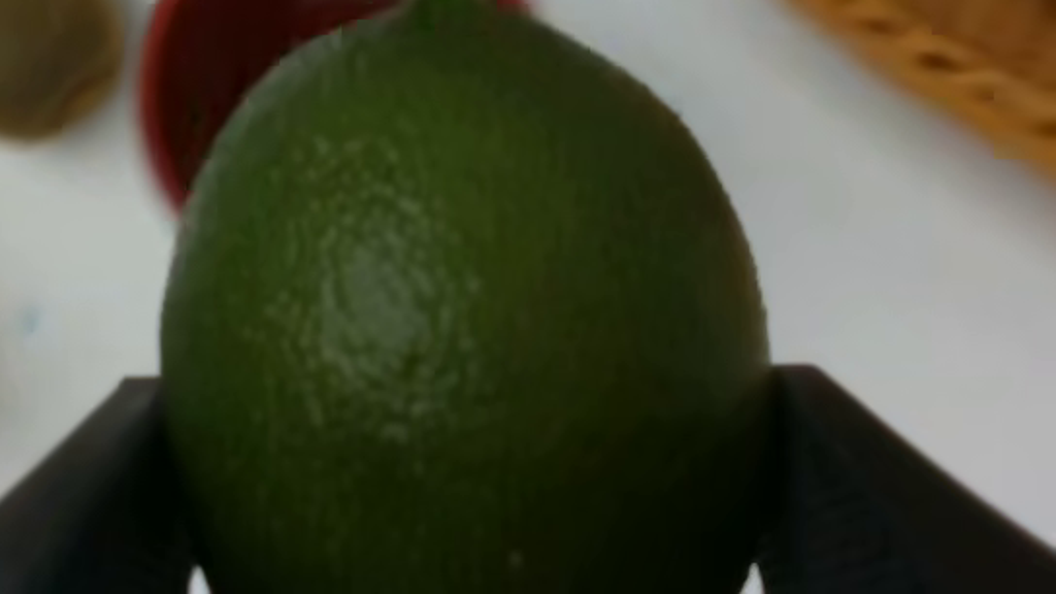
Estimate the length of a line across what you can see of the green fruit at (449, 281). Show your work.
Real size ≈ 5.2 cm
Edges: (169, 281), (756, 281)
Apparent size = 756 - 169 = 587 px
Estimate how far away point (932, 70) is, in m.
0.252
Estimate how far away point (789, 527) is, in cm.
10.7
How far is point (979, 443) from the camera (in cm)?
32.7
